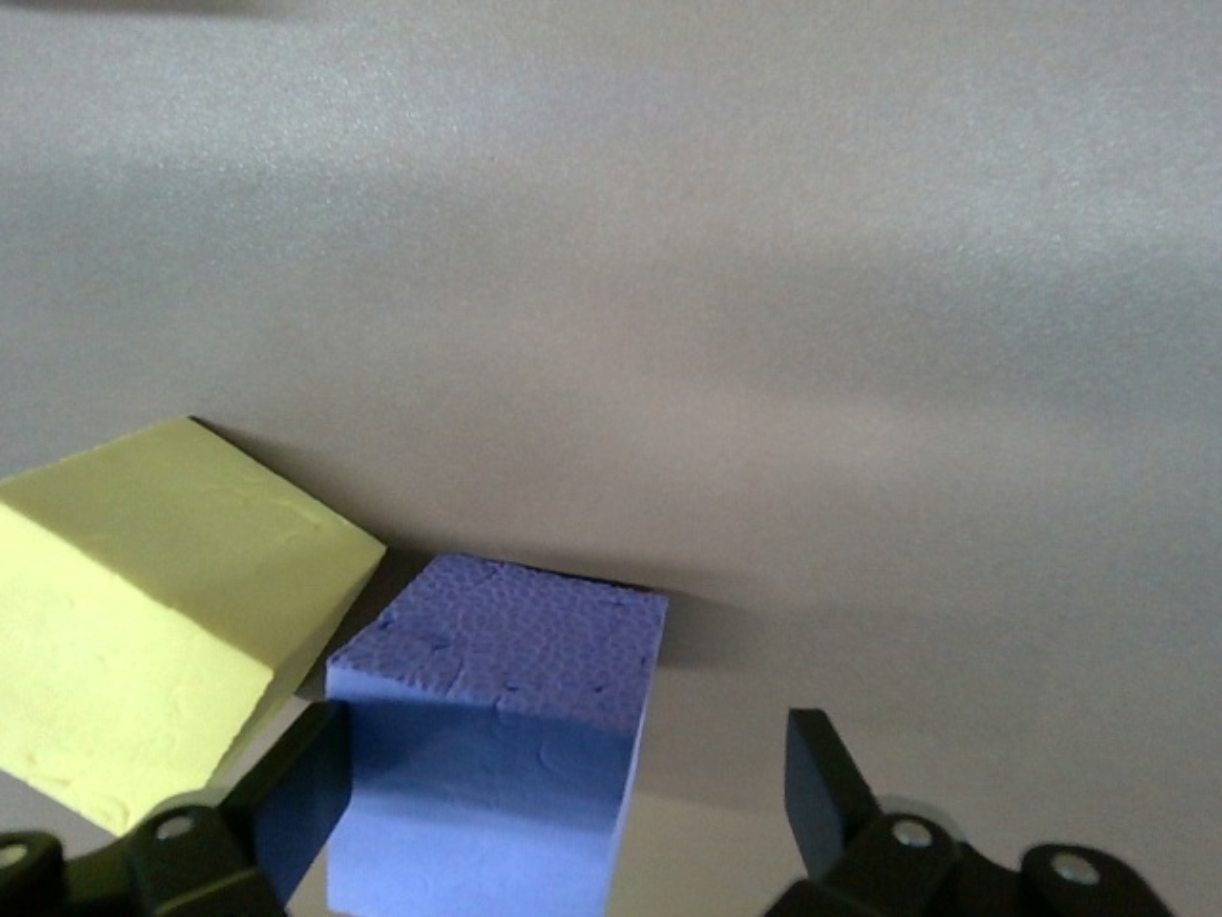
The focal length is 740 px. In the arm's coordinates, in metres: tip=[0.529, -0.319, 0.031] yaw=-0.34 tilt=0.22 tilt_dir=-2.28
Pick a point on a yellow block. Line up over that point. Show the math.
Yellow block: pixel (163, 612)
Spot straight below the gripper: (570, 746)
Error right in the image ≈ -0.074 m
Error up in the image ≈ 0.042 m
Image right, in the arm's axes = (cos(yaw), sin(yaw)) = (cos(-0.34), sin(-0.34)) = (0.943, -0.333)
Image up, in the arm's axes = (-sin(yaw), cos(yaw)) = (0.333, 0.943)
Move = error right · image right + error up · image up = -0.074 · (0.943, -0.333) + 0.042 · (0.333, 0.943) = (-0.056, 0.064) m
New position = tip + move = (0.529, -0.319) + (-0.056, 0.064) = (0.473, -0.255) m
Distance to move = √((-0.056)² + 0.064²) = 0.085 m
Lined up to begin with (within 0.02 m)? 0.085 ≥ 0.02, so no
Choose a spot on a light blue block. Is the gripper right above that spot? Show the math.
Light blue block: pixel (501, 734)
Spot straight below the gripper: (570, 746)
Error right in the image ≈ -0.010 m
Error up in the image ≈ 0.019 m
Image right, in the arm's axes = (cos(yaw), sin(yaw)) = (cos(-0.34), sin(-0.34)) = (0.943, -0.333)
Image up, in the arm's axes = (-sin(yaw), cos(yaw)) = (0.333, 0.943)
Move = error right · image right + error up · image up = -0.010 · (0.943, -0.333) + 0.019 · (0.333, 0.943) = (-0.003, 0.021) m
New position = tip + move = (0.529, -0.319) + (-0.003, 0.021) = (0.526, -0.298) m
Distance to move = √((-0.003)² + 0.021²) = 0.021 m
Lined up (within 0.02 m)? 0.021 ≥ 0.02, so no
